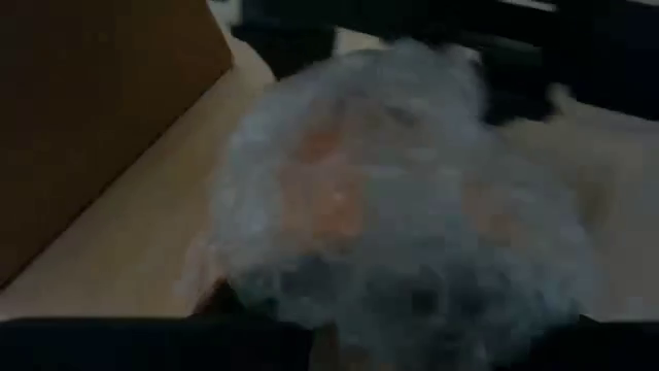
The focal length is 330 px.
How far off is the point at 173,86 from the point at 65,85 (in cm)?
7.2

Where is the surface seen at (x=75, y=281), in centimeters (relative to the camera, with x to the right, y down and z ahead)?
(-14.8, 5.4, 19.0)

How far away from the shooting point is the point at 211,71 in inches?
11.18

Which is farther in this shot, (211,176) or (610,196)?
(211,176)

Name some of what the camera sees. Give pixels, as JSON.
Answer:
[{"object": "mug", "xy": [340, 196]}]

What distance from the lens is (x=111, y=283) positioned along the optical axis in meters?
0.18

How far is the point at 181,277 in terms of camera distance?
17.4cm

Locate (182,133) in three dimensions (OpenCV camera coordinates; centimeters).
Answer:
(-11.5, -4.2, 25.6)

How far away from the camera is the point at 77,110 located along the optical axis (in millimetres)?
208

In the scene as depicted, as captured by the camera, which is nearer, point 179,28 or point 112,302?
point 112,302

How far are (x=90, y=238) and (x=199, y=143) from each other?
3.62 inches

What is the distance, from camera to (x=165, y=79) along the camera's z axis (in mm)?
251

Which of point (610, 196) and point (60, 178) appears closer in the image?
point (610, 196)

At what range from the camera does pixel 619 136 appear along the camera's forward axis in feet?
0.53

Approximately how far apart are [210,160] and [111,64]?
8.9 centimetres

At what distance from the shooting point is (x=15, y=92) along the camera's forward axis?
0.18 meters

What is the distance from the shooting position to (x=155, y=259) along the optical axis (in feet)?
0.61

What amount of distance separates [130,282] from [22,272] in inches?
3.38
